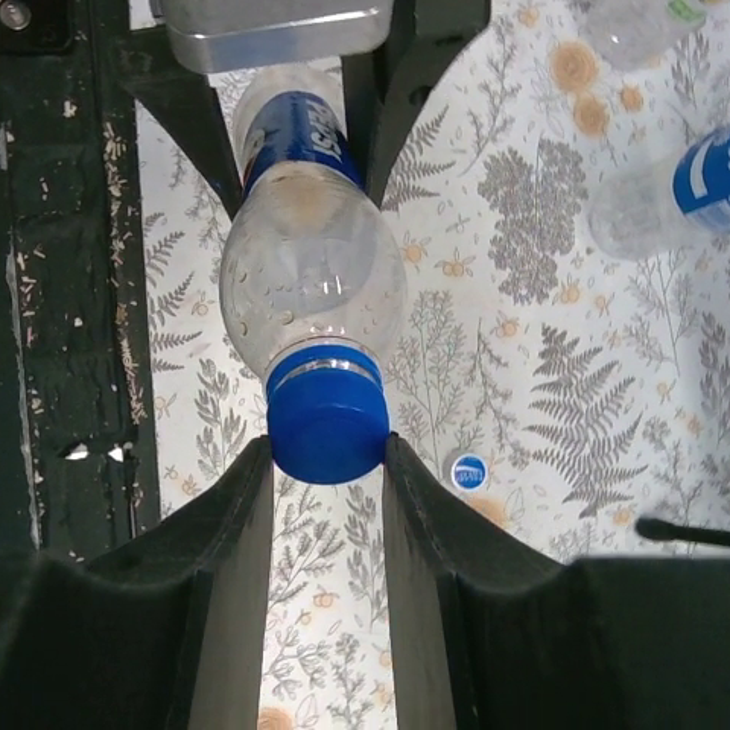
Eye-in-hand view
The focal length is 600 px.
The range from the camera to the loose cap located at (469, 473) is 44.3 centimetres.
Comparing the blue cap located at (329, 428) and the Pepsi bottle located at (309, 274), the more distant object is the Pepsi bottle.
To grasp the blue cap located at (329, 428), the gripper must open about 3.0 centimetres.
